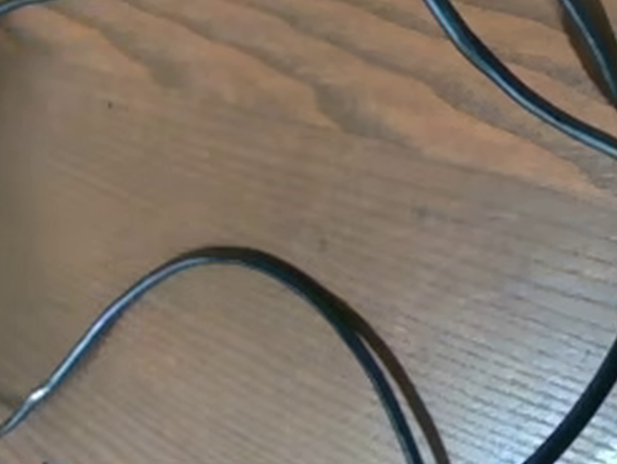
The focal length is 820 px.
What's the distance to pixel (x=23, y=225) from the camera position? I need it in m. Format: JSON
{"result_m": 0.369}
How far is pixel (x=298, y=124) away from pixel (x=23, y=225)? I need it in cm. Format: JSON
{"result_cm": 15.6}
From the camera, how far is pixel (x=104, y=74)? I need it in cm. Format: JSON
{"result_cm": 33.3}
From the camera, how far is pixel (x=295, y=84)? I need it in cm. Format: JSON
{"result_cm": 27.0}
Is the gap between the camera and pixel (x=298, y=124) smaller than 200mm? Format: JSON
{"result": false}
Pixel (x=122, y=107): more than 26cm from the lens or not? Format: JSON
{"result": true}
